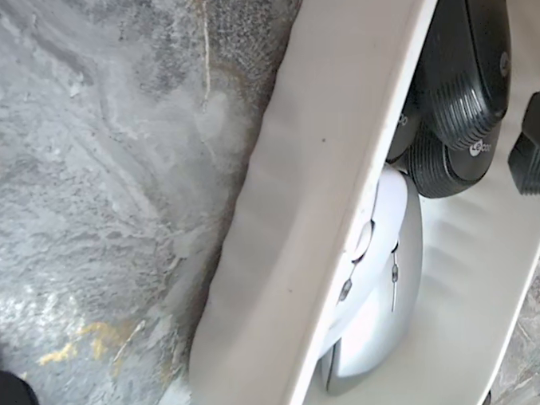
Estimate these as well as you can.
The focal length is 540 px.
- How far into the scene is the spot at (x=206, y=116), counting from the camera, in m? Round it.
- 0.19 m.
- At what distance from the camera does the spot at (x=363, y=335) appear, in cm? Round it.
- Close to 25 cm.
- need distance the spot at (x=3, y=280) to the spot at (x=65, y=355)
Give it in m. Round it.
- About 0.03 m.
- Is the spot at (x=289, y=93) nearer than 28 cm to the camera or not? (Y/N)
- Y
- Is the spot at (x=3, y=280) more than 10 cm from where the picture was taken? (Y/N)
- Y
